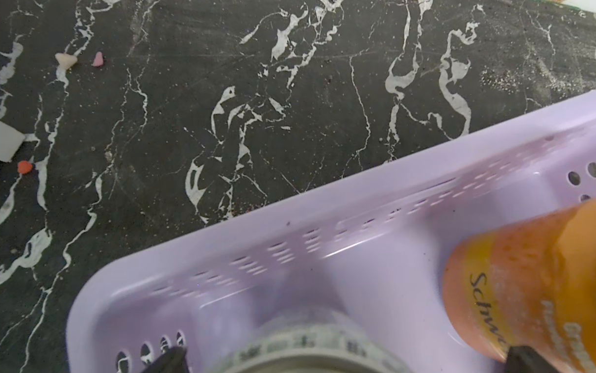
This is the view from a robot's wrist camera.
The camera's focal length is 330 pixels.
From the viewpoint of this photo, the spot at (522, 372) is 8.5 cm away.
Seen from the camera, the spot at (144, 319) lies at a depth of 14.5 cm.
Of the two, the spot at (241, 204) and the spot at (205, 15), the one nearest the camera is the spot at (241, 204).
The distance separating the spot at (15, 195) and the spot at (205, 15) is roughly 15.5 cm.
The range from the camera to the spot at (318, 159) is 21.5 cm.
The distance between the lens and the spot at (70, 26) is 25.0 cm.
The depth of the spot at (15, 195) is 22.1 cm.
